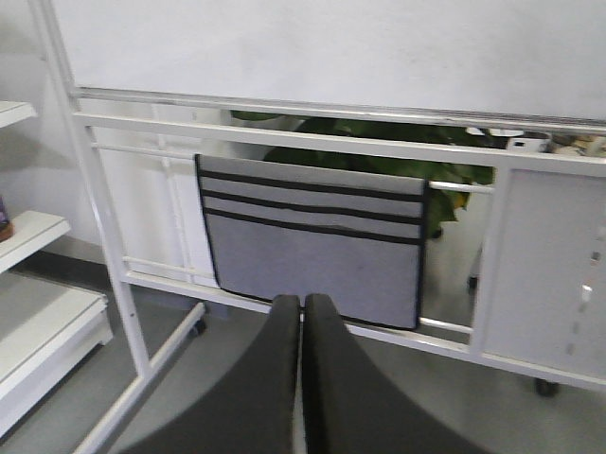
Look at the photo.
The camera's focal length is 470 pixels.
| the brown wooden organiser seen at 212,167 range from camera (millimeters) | Not in this picture |
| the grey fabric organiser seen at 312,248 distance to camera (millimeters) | 803 |
